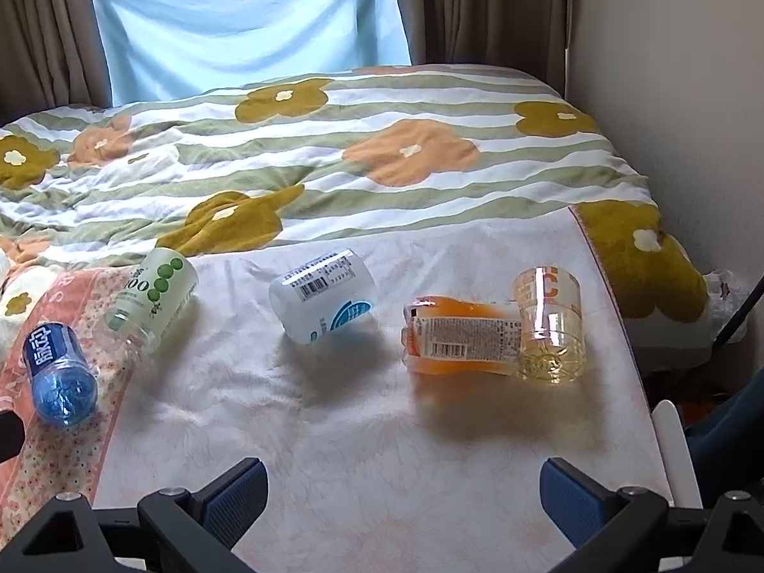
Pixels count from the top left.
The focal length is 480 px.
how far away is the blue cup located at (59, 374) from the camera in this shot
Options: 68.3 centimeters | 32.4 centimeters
32.4 centimeters
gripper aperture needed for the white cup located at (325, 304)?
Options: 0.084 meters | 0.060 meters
0.084 meters
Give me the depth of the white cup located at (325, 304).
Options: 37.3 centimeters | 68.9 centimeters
37.3 centimeters
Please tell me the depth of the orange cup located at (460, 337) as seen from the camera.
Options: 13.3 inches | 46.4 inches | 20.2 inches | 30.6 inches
13.3 inches
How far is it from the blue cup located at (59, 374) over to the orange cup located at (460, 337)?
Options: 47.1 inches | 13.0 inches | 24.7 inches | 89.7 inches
13.0 inches
